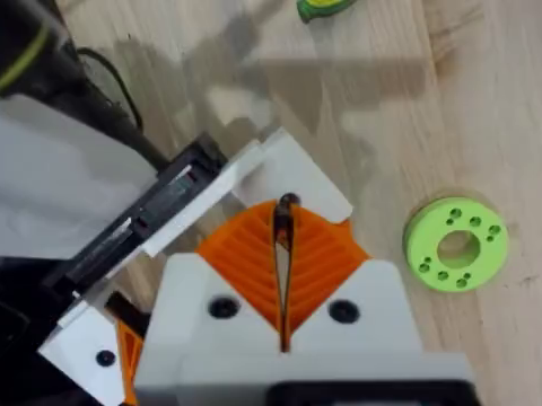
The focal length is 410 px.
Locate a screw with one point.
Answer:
(286, 205)

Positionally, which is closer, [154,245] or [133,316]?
[154,245]

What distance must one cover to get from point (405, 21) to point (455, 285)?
22.5 centimetres

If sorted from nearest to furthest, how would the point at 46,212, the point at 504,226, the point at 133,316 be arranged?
the point at 46,212
the point at 133,316
the point at 504,226

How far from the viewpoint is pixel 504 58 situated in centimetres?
31.7

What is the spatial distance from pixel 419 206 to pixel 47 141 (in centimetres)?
30.6

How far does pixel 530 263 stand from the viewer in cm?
37.1

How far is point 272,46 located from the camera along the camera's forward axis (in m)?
0.32

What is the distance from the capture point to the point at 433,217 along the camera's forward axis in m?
0.34

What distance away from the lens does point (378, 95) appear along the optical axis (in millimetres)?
331

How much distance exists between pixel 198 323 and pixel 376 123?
0.839 feet

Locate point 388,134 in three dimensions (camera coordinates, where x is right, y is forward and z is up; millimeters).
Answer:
(98, 341, 57)

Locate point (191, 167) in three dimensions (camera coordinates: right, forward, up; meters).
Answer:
(-0.034, 0.177, 0.015)

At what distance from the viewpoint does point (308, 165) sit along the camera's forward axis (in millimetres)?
195

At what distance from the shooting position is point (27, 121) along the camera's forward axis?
118mm

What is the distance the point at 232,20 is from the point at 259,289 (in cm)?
24.0

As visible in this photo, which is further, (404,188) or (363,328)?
(404,188)

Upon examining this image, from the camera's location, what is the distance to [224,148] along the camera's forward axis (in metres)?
0.35
